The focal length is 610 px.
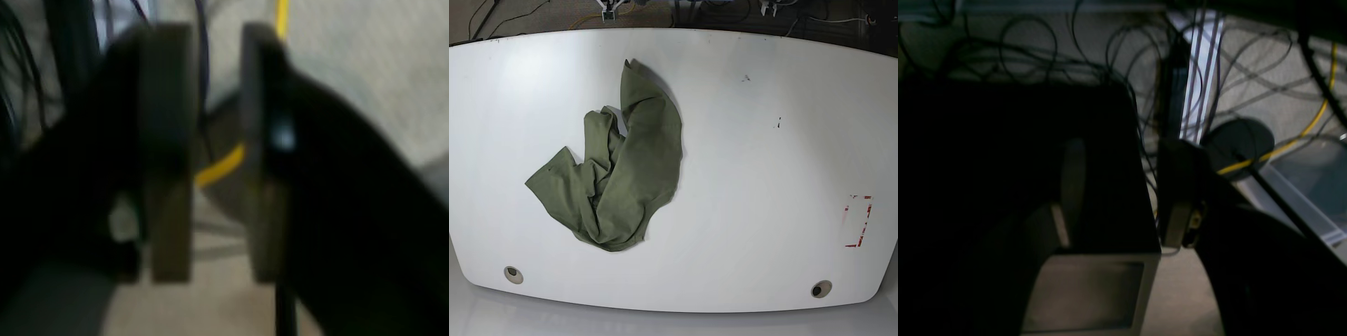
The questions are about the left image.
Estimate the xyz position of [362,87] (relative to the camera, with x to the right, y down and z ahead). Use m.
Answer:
(0.161, -0.095, 0.709)

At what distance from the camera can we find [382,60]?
687 mm

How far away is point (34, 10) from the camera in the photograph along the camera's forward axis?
667 millimetres

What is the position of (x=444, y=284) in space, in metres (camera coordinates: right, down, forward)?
(0.021, 0.011, 0.061)

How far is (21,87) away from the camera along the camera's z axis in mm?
724

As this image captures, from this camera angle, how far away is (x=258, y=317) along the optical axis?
3.181ft

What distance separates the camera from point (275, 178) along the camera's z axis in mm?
91

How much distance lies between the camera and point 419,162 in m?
0.766

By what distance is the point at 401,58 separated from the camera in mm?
684

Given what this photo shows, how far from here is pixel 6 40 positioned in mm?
690

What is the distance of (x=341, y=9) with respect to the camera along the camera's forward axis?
65.4 cm
